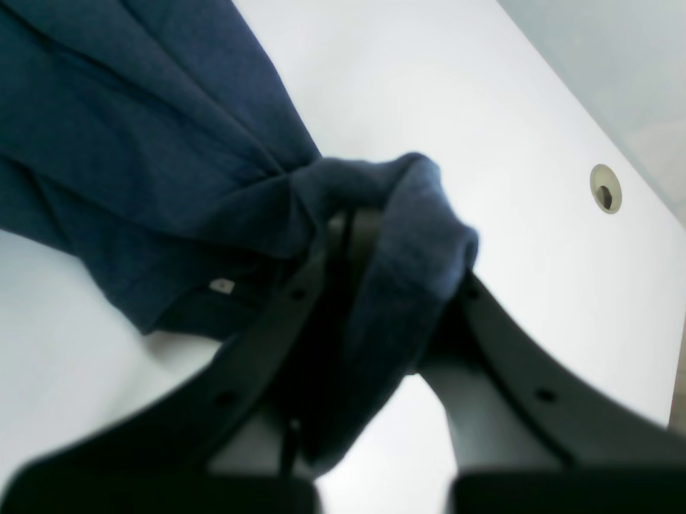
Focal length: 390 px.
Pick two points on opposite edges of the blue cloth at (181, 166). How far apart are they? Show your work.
Actual size ≈ 15.5 cm
Opposite edges: (99, 286), (262, 50)
Apparent size = sqrt((262 - 99)^2 + (286 - 50)^2) = 287 px
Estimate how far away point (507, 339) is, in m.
0.07
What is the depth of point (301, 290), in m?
0.09
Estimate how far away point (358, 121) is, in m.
0.32
